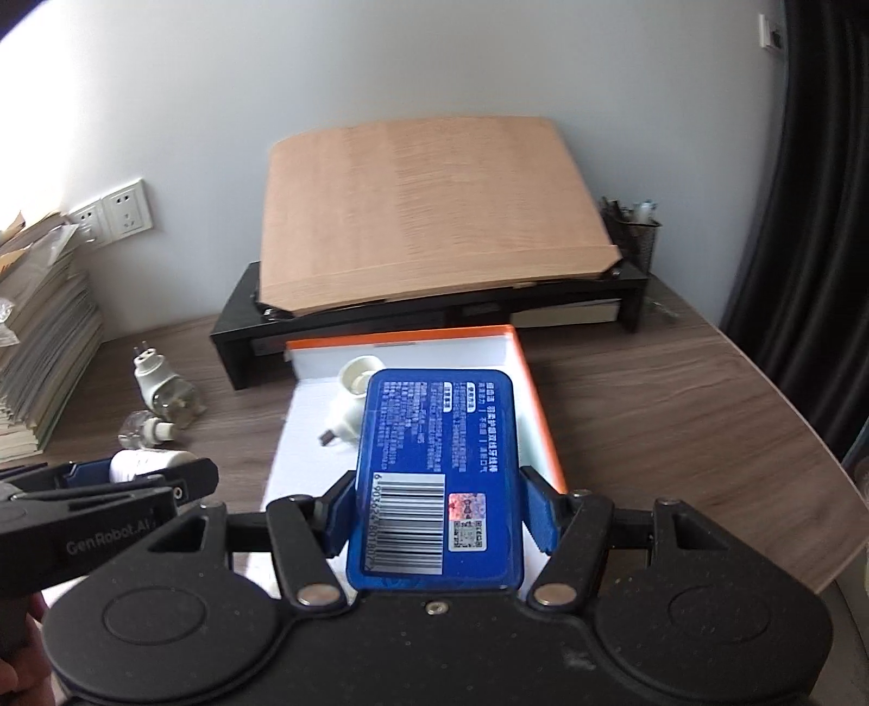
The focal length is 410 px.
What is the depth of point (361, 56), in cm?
40.0
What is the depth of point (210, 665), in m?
0.037
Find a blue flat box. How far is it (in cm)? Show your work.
Pixel: (435, 467)
Edges: (356, 480), (521, 480)
Apparent size = 521 - 356 = 165 px
Physical size ~ 5.2 cm
Depth = focal length * physical size / apparent size = 410 * 5.2 / 165 = 12.9 cm
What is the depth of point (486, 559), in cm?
10.9
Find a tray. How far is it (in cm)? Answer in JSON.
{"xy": [527, 391], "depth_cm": 33.5}
